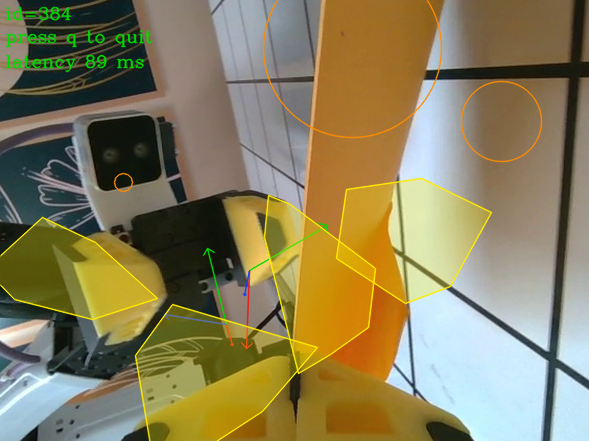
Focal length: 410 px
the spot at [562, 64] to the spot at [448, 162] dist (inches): 2.6
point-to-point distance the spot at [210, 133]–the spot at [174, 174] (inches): 3.9
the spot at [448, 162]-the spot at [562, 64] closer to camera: spot at [562, 64]
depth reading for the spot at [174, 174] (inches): 29.1
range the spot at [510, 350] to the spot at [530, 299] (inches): 1.2
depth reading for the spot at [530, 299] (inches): 6.0
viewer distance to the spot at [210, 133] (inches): 28.7
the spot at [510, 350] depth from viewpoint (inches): 6.8
